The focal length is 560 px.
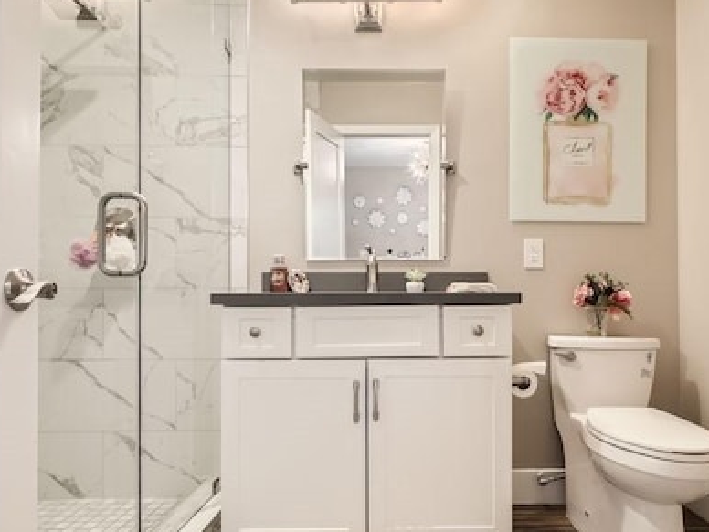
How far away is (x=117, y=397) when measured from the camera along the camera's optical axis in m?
1.80

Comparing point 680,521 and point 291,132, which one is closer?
point 680,521

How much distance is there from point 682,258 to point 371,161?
55.1 inches

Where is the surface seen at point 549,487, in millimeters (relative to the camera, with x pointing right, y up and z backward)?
(838, -950, -2276)

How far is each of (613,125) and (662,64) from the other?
0.35m

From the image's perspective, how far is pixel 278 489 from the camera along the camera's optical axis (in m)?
1.76

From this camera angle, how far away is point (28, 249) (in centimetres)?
94

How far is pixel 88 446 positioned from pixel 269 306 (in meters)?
0.66

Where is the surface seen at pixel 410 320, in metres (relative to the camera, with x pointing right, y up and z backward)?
(0.19, -0.18, -1.80)

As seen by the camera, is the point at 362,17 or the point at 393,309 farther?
the point at 362,17

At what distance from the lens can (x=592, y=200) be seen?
2337 millimetres

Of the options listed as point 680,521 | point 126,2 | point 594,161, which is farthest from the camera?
point 594,161

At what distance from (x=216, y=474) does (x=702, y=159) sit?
2.31m

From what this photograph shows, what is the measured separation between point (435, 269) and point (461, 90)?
783 mm

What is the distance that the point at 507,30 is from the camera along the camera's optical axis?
2.41m

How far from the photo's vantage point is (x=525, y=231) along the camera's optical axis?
7.76 feet

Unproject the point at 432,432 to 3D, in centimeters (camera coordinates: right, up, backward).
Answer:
(25, -53, -175)

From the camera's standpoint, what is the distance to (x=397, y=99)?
94.7 inches

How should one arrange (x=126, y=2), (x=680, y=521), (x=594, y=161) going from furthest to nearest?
(x=594, y=161) > (x=126, y=2) > (x=680, y=521)

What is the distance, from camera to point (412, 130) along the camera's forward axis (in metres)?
2.38

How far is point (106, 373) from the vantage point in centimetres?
178

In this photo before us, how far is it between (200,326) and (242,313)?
49 centimetres

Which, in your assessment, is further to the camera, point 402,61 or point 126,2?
point 402,61
